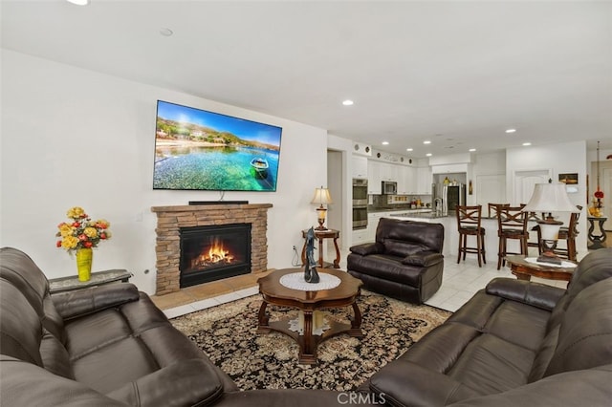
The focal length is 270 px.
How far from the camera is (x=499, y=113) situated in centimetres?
414

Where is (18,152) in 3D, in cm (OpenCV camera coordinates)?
(-267, -48, 254)

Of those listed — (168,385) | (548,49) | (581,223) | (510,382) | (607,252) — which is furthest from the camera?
(581,223)

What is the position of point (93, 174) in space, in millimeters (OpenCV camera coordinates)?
(-2281, -313, 2930)

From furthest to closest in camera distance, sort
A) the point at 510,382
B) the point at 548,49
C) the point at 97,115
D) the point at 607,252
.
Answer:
the point at 97,115, the point at 548,49, the point at 607,252, the point at 510,382

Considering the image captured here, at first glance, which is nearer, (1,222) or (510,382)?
(510,382)

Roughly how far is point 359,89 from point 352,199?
3.35 metres

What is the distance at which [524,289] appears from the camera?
212 cm

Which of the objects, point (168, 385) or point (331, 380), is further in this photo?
point (331, 380)

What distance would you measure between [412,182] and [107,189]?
869 centimetres

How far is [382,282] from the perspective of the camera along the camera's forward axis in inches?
131

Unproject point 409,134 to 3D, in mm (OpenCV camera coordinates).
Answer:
(2121, -1417, 5586)

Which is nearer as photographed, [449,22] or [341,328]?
[449,22]

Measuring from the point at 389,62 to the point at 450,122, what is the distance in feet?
8.76

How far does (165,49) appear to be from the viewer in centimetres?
244

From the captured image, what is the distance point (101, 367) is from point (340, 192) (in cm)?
526

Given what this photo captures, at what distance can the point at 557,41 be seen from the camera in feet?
7.38

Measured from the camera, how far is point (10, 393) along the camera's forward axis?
1.67ft

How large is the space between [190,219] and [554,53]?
166 inches

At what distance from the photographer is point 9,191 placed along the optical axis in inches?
98.7

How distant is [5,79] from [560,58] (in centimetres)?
510

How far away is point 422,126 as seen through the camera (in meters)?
4.97

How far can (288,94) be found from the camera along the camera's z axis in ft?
11.3
